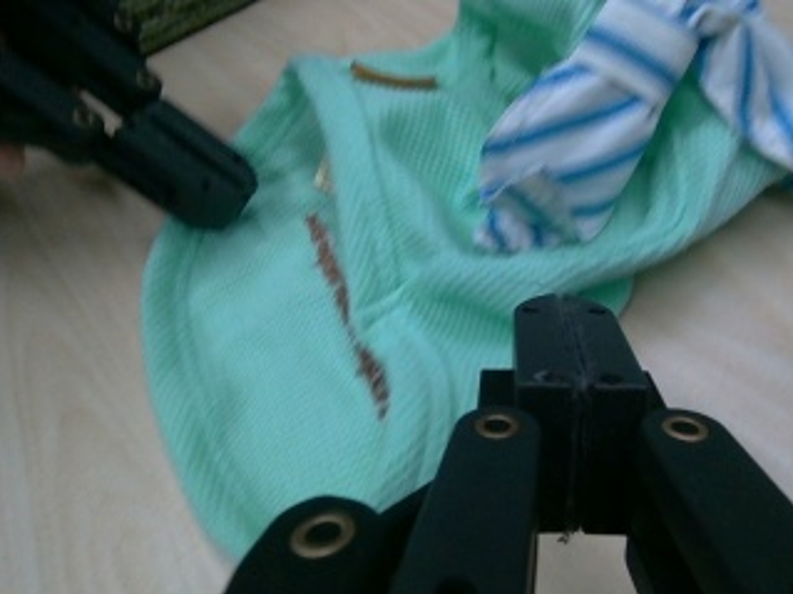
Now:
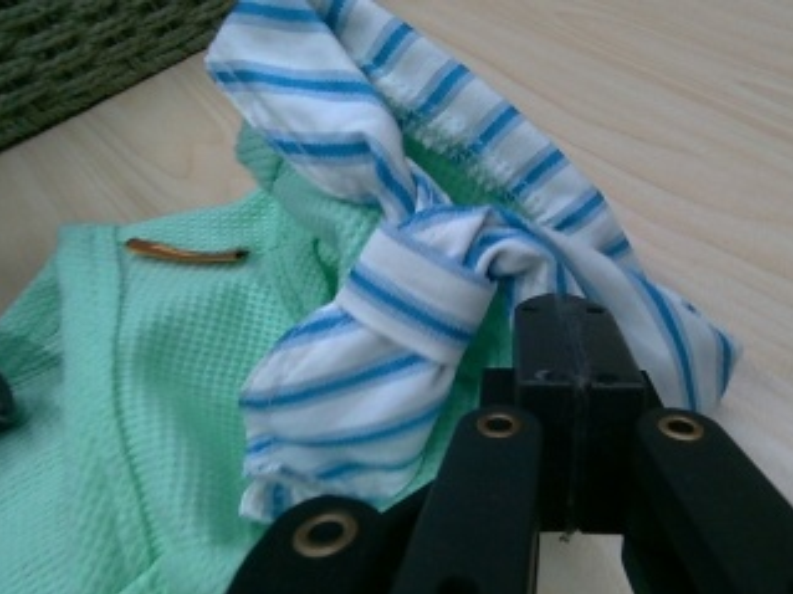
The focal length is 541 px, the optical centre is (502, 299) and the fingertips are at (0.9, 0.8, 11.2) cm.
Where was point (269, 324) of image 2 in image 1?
[464, 131]
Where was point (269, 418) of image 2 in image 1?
[507, 160]
